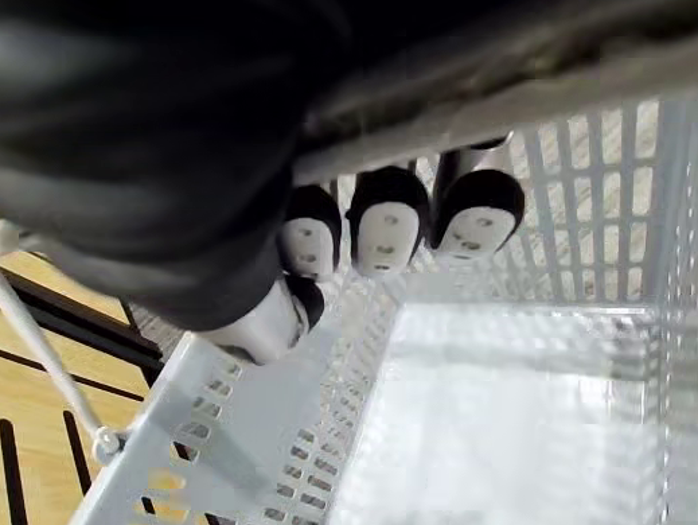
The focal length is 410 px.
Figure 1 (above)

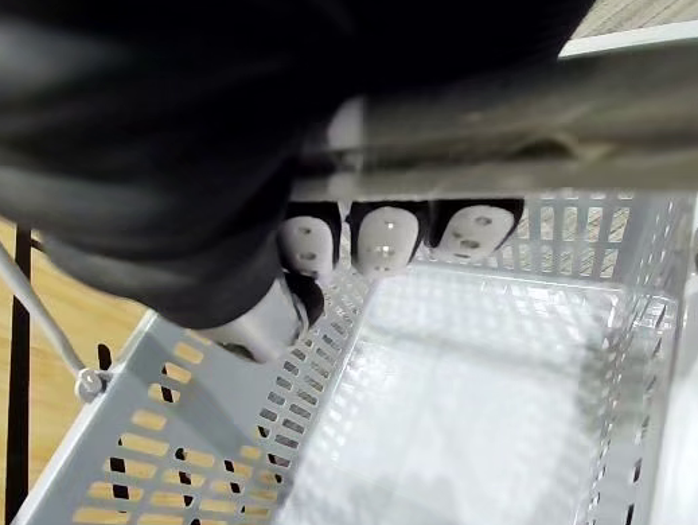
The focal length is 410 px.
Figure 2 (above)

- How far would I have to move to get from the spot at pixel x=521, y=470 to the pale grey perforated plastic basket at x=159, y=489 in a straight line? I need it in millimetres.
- Roughly 237 mm.
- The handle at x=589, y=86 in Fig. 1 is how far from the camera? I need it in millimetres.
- Roughly 53 mm.
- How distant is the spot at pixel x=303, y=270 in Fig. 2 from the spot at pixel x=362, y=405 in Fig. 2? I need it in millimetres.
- Roughly 269 mm.
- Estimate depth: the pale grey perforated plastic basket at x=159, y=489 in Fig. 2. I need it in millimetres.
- Roughly 227 mm.
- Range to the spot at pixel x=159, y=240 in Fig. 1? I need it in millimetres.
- Roughly 59 mm.
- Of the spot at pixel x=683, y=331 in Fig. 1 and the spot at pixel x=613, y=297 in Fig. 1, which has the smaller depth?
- The spot at pixel x=683, y=331 in Fig. 1.
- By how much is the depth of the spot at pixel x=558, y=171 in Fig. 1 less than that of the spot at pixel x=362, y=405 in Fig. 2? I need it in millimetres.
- 109 mm.
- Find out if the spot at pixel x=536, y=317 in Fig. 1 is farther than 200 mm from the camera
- Yes.
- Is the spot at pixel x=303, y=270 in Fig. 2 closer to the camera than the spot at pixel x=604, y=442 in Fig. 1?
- Yes.
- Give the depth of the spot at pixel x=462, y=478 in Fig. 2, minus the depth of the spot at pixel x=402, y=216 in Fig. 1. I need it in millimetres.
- 191 mm.
